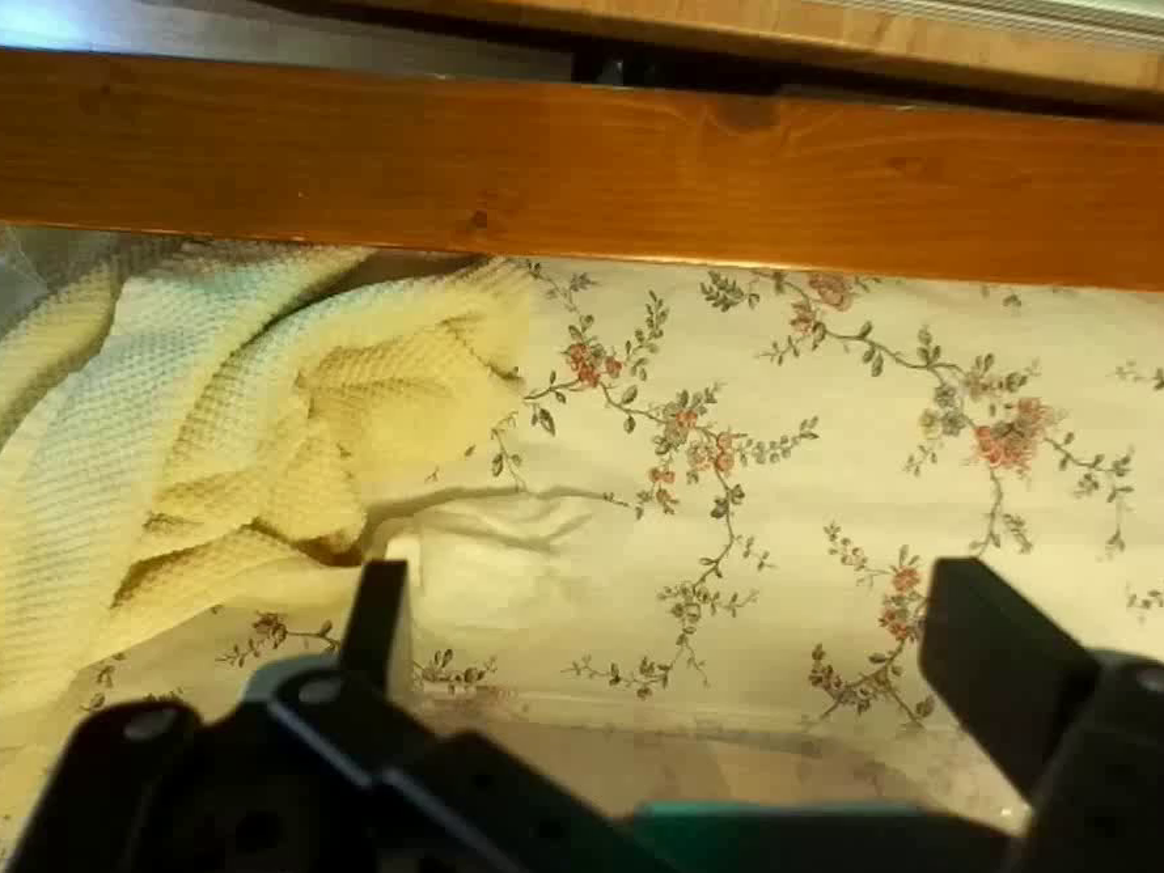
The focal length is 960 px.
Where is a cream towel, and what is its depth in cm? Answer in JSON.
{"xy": [117, 492], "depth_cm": 39.3}
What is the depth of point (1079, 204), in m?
0.442
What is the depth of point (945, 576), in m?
0.155
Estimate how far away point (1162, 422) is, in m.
0.520
